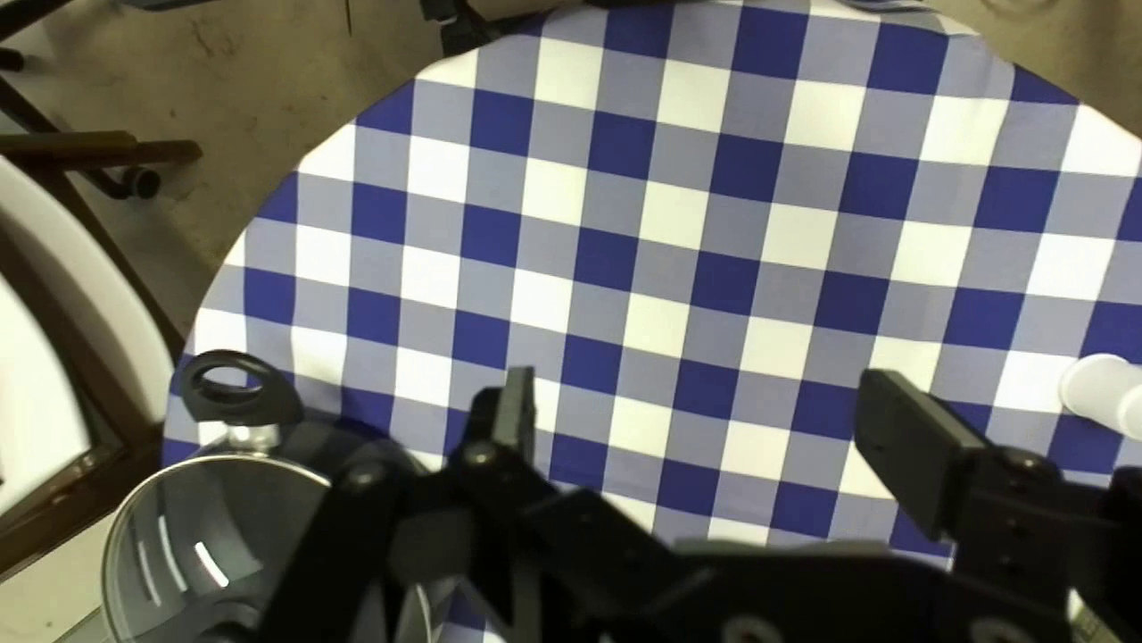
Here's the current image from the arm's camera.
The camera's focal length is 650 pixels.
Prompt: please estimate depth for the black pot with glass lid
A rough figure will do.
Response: approx. 19 inches

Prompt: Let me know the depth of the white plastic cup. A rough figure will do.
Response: approx. 16 inches

